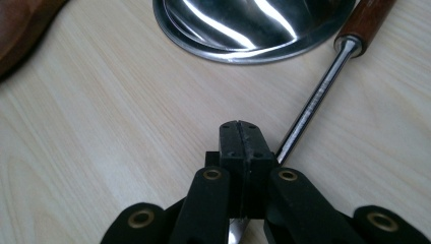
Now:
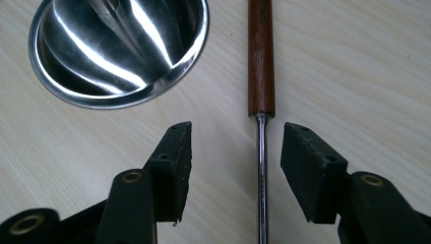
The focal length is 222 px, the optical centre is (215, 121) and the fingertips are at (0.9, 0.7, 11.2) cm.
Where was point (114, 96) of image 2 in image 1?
[253, 49]
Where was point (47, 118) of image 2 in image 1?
[173, 71]
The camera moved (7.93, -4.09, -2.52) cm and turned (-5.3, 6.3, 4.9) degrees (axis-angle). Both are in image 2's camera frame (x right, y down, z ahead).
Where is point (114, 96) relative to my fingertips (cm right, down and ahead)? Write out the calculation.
Match in image 1: (253, 49)
Lens distortion: small
Corrected for the turn = (253, 49) rotated by (5.3, -6.3, -4.9) degrees = (222, 24)
Shift in x = 222 - 114 = 108 px
Pixels from centre = 222 - 215 = 7 px
Depth = (focal length * move right - pixels from centre * move ahead) / shift = (222 * 7.93 - 7 * (-2.52)) / 108 = (1760.46 - (-17.64)) / 108 = 1778.1 / 108 = 16.5 cm
Right of the camera = (x - centre x) * depth / focal length = (114 - 215) * 16.5 / 222 = -7.5 cm
Down from the camera = (y - centre y) * depth / focal length = (96 - 121) * 16.5 / 222 = -1.9 cm
Offset = (right, down, depth) - fingertips = (-7.5, -1.9, 16.5) - (0.9, 0.7, 11.2) = (-8.4, -2.6, 5.3) cm
Between the fingers? no
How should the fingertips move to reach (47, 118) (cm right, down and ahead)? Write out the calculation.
Match in image 1: (173, 71)
Lens distortion: small
Corrected for the turn = (173, 71) rotated by (5.3, -6.3, -4.9) degrees = (140, 52)
Shift in x = 140 - 47 = 93 px
Pixels from centre = 140 - 215 = -75 px
Depth = (focal length * move right - pixels from centre * move ahead) / shift = (222 * 7.93 - (-75) * (-2.52)) / 93 = (1760.46 - 189) / 93 = 1571.46 / 93 = 16.9 cm
Right of the camera = (x - centre x) * depth / focal length = (47 - 215) * 16.9 / 222 = -12.8 cm
Down from the camera = (y - centre y) * depth / focal length = (118 - 121) * 16.9 / 222 = -0.2 cm
Offset = (right, down, depth) - fingertips = (-12.8, -0.2, 16.9) - (0.9, 0.7, 11.2) = (-13.7, -0.9, 5.7) cm
Between the fingers? no
